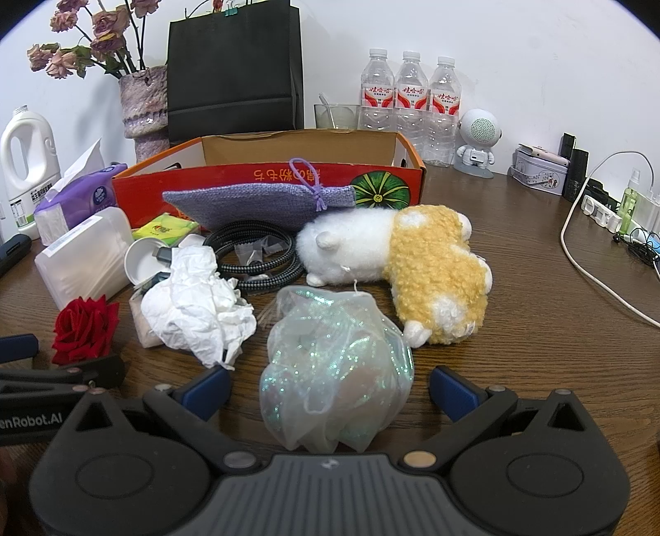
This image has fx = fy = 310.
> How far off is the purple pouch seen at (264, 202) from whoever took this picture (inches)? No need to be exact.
8 in.
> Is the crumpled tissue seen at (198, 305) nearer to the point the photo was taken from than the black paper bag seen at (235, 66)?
Yep.
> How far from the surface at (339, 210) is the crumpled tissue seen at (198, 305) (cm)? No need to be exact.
12 cm.
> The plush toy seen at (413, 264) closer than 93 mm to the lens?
Nope.
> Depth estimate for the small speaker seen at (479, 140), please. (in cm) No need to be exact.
47 cm.
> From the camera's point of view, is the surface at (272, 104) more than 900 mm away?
Nope.
